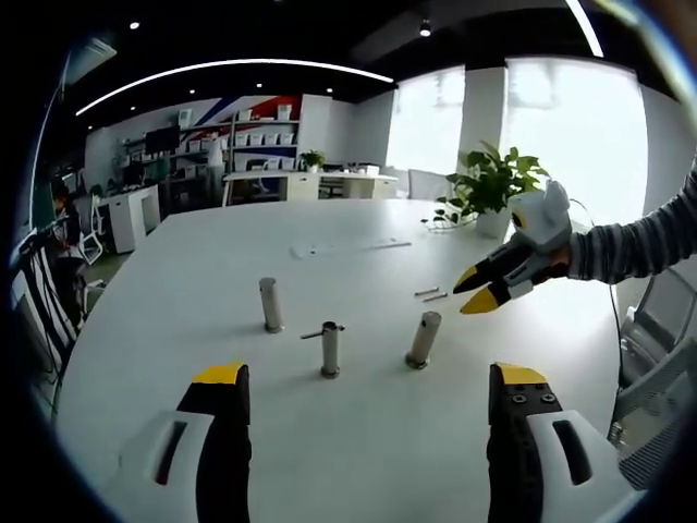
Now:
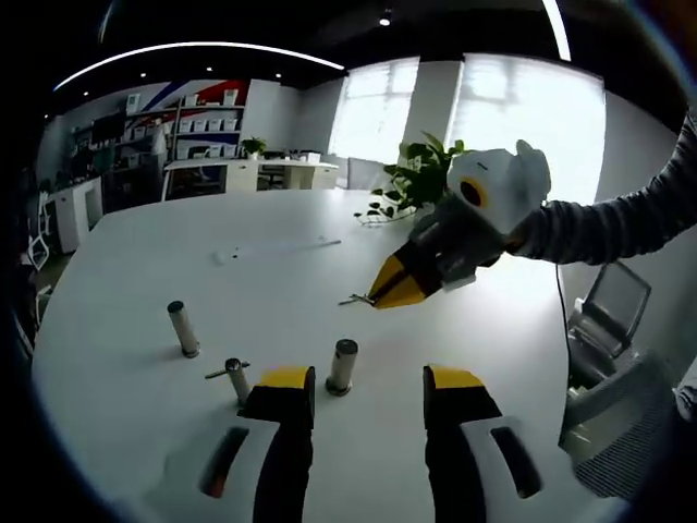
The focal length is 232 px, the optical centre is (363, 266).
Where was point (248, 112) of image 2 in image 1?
[304, 126]
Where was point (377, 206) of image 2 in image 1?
[442, 213]
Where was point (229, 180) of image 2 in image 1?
[290, 191]
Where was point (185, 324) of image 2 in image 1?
[275, 300]
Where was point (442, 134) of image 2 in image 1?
[497, 142]
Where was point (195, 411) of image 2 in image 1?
[274, 379]
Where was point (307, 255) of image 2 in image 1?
[381, 254]
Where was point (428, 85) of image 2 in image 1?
[477, 94]
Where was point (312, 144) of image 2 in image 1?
[369, 156]
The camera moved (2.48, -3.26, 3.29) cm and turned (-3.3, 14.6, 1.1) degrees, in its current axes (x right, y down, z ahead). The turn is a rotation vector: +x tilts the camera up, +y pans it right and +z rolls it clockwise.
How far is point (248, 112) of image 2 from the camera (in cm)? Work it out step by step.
In image 1: (304, 126)
Lens distortion: too large to triangulate
Estimated depth ≈ 379.9 cm
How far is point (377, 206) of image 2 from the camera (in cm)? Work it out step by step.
In image 1: (442, 213)
Lens distortion: small
Corrected for the turn = (442, 213) rotated by (3.3, -14.6, -1.1) degrees = (380, 201)
Disparity in y = 201 − 206 = -5 px, too small to triangulate
Estimated depth ≈ 72.9 cm
